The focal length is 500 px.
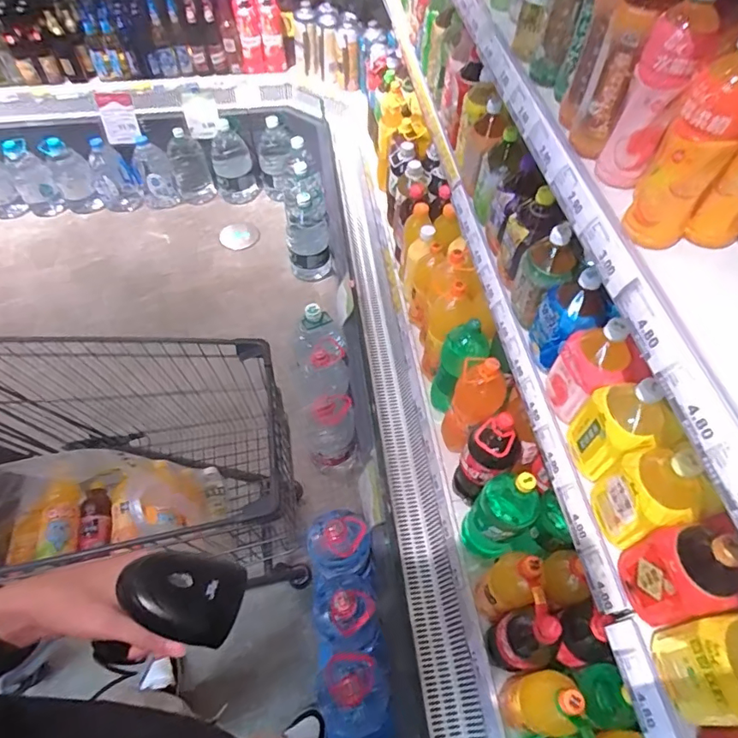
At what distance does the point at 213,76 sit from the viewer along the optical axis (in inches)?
81.18

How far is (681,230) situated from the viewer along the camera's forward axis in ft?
1.830

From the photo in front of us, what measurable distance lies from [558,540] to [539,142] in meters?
0.664

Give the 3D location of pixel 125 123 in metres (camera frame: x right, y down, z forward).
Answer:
(-1.011, -1.019, 2.078)

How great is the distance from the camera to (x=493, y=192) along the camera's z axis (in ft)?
3.213

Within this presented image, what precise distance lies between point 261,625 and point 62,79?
2.346m

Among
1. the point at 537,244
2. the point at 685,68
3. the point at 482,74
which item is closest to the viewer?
the point at 685,68

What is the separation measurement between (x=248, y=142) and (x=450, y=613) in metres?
1.981

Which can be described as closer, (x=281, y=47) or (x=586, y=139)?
(x=586, y=139)

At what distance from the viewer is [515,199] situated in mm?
891

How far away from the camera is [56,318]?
1901 millimetres

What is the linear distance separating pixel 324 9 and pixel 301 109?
1.179 feet

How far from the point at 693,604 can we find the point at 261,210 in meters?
2.163

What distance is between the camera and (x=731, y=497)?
44.6cm

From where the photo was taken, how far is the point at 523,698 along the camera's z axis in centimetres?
81.1

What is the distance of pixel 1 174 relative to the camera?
84.78 inches

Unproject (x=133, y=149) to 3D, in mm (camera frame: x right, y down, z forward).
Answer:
(-1003, -934, 2128)

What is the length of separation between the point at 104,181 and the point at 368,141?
3.936ft

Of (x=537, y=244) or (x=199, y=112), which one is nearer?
(x=537, y=244)

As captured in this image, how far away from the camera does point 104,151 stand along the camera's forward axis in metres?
2.145

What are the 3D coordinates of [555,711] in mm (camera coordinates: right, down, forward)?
(277, 510, 744)

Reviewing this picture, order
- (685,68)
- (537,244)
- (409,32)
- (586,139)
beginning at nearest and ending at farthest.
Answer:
(685,68) < (586,139) < (537,244) < (409,32)

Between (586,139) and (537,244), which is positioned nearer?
(586,139)
